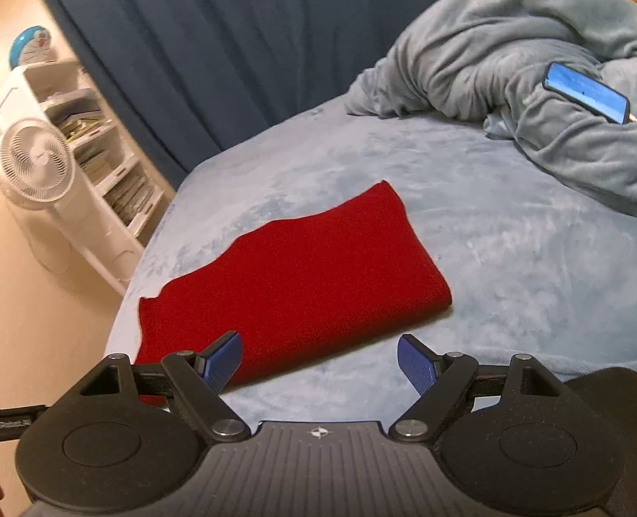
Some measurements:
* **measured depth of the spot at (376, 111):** 945 mm.
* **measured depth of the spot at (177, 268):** 713 mm.
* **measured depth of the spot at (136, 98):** 1154 mm.
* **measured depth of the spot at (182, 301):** 522 mm.
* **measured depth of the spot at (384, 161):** 666 mm.
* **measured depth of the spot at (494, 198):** 429 mm.
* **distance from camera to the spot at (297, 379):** 351 mm.
